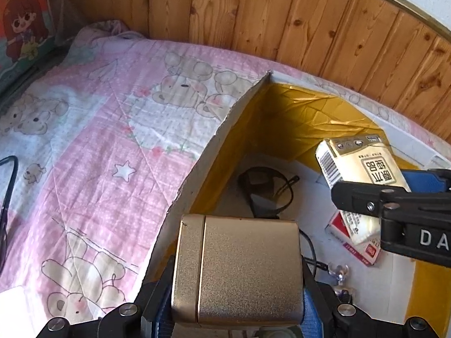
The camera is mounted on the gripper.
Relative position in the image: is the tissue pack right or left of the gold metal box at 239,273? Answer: right
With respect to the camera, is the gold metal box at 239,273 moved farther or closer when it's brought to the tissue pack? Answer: farther
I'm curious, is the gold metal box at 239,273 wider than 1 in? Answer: yes
